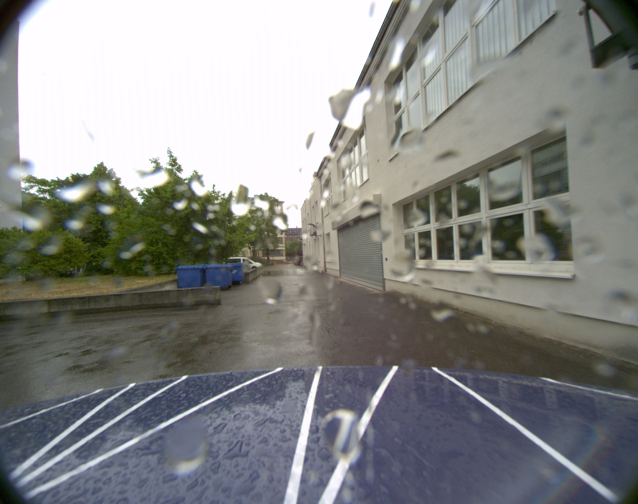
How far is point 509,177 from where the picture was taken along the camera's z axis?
4538 mm

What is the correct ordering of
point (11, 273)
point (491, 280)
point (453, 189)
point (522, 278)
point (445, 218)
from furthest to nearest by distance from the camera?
point (11, 273)
point (445, 218)
point (453, 189)
point (491, 280)
point (522, 278)

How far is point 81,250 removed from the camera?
15313 mm

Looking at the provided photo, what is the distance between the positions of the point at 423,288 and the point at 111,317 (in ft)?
29.2

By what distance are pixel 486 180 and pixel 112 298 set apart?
1022 cm

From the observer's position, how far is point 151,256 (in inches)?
544

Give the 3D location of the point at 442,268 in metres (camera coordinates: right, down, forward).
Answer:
(3.19, 0.37, 5.87)

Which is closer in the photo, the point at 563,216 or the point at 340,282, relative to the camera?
the point at 563,216

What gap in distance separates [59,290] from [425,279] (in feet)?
48.2

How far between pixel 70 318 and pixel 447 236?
1263 centimetres

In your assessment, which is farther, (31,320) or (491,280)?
(31,320)

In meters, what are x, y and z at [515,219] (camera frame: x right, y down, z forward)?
(3.58, -0.64, 4.12)

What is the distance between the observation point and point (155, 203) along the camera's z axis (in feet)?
45.1

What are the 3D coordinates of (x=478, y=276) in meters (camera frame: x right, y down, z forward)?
(3.10, 0.43, 4.40)

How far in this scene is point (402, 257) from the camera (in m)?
7.71

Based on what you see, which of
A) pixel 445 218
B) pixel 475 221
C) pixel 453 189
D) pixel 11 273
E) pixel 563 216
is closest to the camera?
pixel 563 216

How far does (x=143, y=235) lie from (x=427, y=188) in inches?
673

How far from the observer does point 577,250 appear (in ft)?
9.56

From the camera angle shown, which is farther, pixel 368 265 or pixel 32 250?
pixel 32 250

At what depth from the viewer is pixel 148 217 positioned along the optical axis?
1651 centimetres

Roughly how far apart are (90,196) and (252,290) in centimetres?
2705

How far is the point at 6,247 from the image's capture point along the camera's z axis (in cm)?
1201

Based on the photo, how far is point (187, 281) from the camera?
35.9 ft
